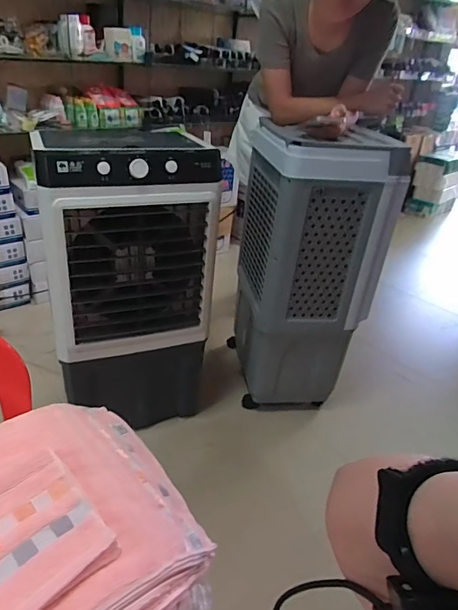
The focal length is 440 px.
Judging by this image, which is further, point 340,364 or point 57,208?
point 340,364

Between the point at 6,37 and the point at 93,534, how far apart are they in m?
1.838

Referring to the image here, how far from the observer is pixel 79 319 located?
1107mm

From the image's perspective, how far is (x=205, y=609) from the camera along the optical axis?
28.65 inches

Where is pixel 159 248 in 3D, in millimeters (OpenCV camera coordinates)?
(-180, -145, 1099)

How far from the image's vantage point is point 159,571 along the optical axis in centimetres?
57.5

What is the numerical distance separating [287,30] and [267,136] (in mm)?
284

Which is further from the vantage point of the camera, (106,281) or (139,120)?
(139,120)

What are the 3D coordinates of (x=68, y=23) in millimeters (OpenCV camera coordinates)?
(-613, -1076, 1612)

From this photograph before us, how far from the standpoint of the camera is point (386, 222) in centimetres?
115.3

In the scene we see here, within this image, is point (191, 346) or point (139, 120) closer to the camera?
point (191, 346)

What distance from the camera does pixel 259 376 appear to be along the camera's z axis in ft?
4.597

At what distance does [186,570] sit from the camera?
0.632 m

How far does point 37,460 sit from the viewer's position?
591 millimetres

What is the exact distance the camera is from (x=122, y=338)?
1161 mm

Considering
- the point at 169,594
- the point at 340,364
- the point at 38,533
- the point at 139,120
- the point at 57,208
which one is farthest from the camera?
the point at 139,120

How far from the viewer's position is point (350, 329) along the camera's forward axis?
131.0 centimetres

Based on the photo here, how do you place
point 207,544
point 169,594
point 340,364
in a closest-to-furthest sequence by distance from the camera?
point 169,594 < point 207,544 < point 340,364

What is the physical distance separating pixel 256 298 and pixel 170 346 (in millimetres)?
302

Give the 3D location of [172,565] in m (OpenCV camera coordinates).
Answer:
(-0.079, 0.359, 0.598)

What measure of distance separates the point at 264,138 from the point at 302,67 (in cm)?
22.2

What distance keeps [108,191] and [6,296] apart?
1155 millimetres

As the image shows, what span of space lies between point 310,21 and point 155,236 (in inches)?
27.66
